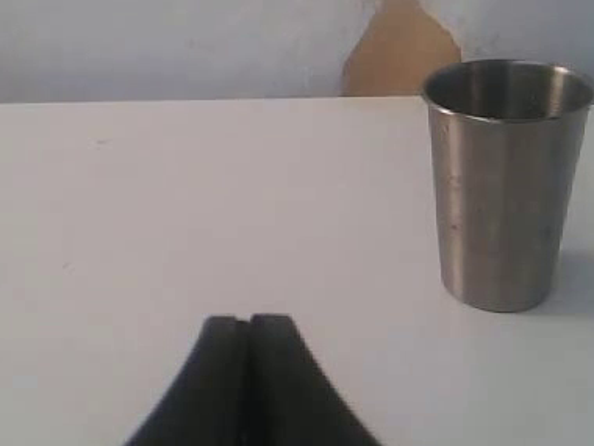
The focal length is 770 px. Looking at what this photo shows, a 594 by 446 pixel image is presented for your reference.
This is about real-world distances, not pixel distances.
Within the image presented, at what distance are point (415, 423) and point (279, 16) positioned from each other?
46.0 cm

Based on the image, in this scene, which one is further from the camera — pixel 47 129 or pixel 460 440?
pixel 47 129

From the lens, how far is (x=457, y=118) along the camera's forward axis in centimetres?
38.5

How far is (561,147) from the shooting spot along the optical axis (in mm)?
394

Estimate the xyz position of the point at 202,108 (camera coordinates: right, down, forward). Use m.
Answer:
(-0.090, -0.109, 0.723)

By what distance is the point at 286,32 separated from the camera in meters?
0.735

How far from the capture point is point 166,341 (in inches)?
16.87

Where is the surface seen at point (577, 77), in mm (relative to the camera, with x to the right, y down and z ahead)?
(149, -78, 421)

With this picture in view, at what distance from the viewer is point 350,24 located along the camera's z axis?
72.9 cm

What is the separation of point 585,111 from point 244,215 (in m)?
0.242

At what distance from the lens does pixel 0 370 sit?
1.355 feet

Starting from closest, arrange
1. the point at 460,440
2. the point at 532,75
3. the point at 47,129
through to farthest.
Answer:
the point at 460,440, the point at 532,75, the point at 47,129

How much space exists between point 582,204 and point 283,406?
497mm

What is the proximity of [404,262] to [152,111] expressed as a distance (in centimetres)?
33.3

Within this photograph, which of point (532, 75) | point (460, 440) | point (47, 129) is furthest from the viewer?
point (47, 129)

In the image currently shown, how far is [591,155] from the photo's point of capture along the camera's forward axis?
1.998ft

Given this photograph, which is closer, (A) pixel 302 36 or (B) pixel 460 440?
(B) pixel 460 440

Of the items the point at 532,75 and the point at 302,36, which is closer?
the point at 532,75

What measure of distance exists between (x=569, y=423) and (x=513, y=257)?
0.292ft

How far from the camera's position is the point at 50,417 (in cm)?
38.4

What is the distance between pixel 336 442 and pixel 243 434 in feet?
0.057

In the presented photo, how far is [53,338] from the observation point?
433 mm

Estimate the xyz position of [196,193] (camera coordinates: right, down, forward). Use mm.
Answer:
(-76, -22, 576)
